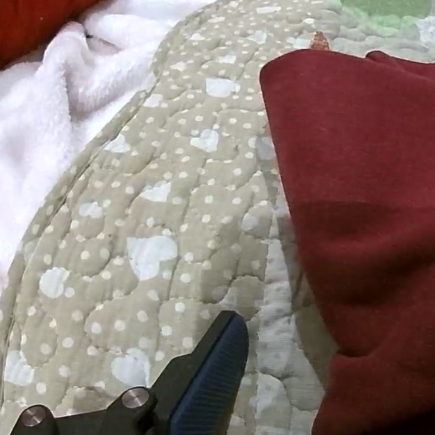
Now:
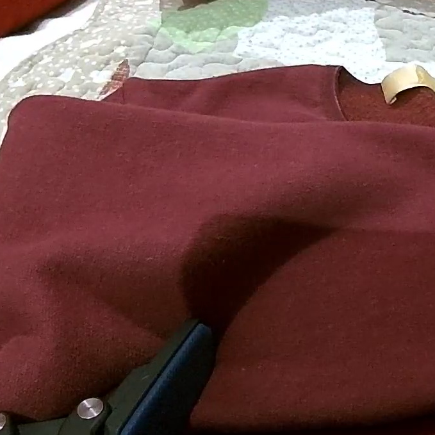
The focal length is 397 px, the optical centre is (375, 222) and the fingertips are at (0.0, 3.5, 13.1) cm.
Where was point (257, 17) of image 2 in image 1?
[426, 11]
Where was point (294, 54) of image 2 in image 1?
out of view
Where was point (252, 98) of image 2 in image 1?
out of view
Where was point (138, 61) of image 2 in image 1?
[332, 35]
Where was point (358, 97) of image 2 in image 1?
out of view
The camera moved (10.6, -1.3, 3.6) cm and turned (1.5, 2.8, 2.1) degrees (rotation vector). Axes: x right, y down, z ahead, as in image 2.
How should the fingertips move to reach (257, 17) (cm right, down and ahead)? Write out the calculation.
Same point in image 1: (426, 11)
Lens distortion: too large to triangulate
Depth ≈ 25.1 cm
Right of the camera ≈ -8.6 cm
Down from the camera ≈ -14.8 cm
From the fingertips = (right, down, depth) - fingertips = (-8.6, -14.8, 25.1) - (0.0, 3.5, 13.1) = (-8.6, -18.3, 12.0) cm
Would the fingertips close on that exact spot? no
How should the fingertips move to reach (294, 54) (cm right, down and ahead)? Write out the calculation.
Same point in image 1: out of view, so can't triangulate
Depth ≈ 24.0 cm
Right of the camera ≈ -5.3 cm
Down from the camera ≈ -11.0 cm
From the fingertips = (right, down, depth) - fingertips = (-5.3, -11.0, 24.0) - (0.0, 3.5, 13.1) = (-5.3, -14.5, 10.9) cm
Would the fingertips close on that exact spot? no
